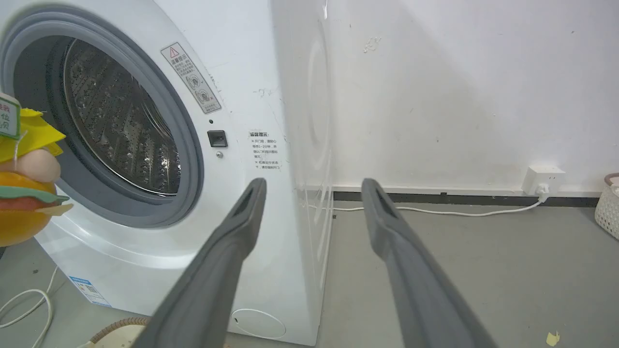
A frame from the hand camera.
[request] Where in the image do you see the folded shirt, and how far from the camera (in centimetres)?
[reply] I can't find the folded shirt in this picture.
[request] the depth at the point at (274, 30)?
[reply] Maybe 21.1 cm.
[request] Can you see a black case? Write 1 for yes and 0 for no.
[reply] 0
[request] Find the depth of the point at (533, 280).
[reply] Looks like 57.4 cm.
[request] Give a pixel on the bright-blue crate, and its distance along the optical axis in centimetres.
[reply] I'd need a view that shows the bright-blue crate, and this one doesn't.
